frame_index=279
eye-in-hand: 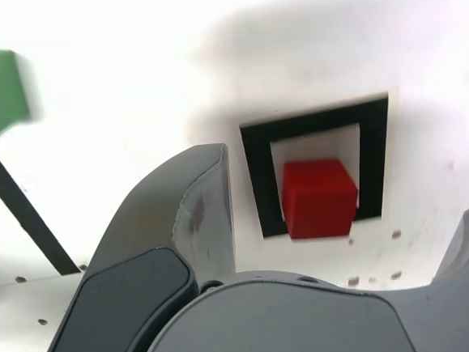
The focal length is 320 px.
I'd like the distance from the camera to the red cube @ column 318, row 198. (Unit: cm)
20.4 centimeters.

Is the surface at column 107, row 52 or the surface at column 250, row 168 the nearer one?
The surface at column 107, row 52.

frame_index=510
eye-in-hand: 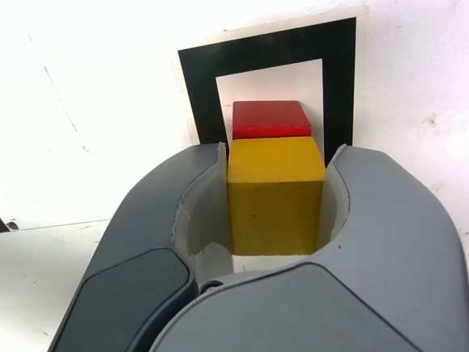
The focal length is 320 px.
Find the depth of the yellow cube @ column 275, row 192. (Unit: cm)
11.6 centimeters.

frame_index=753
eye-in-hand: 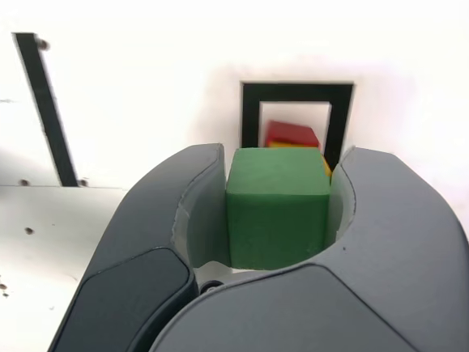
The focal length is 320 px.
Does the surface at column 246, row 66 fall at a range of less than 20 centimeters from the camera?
No.

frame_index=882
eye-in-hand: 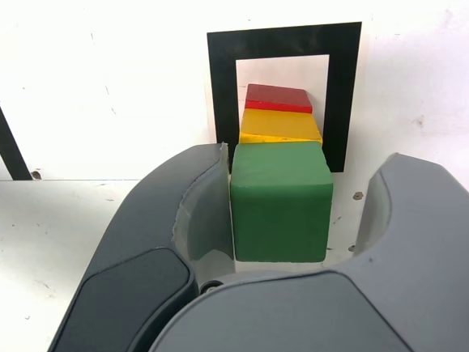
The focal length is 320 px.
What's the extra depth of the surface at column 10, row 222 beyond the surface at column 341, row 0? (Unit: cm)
11.0 centimeters.

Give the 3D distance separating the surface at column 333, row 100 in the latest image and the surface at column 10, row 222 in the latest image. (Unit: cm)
31.7 centimeters.

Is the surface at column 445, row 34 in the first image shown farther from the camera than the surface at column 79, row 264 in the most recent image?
No.

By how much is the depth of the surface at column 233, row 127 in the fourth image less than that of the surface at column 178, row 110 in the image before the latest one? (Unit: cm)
5.0 centimeters.

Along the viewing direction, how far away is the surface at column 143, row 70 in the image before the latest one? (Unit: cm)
27.0 centimeters.

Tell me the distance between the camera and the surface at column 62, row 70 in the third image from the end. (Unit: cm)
18.1 centimeters.

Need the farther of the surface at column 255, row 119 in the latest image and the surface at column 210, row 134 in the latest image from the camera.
The surface at column 210, row 134 in the latest image.

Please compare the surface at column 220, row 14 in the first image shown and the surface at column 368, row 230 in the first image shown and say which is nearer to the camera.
The surface at column 220, row 14 in the first image shown.

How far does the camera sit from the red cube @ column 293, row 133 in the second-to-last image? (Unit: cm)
27.5 centimeters.

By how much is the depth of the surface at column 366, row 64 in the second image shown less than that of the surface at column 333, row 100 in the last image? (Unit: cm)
4.1 centimeters.

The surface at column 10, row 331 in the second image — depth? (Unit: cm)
32.0 centimeters.

